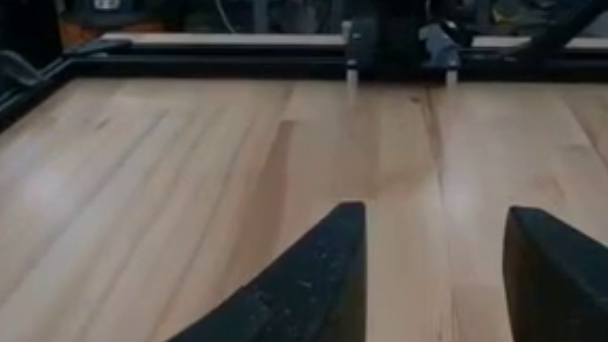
point 397,237 z-depth (meters) = 0.460
point 330,267 camera depth (meters) = 0.082
point 435,252 camera depth (meters) = 0.442
depth reading for point 81,100 (meters) = 0.729
point 201,70/point 564,256 farther from lens = point 201,70
camera range to point 473,68 (meters) = 0.737
real distance point 397,237 to point 201,70 (meters) = 0.402
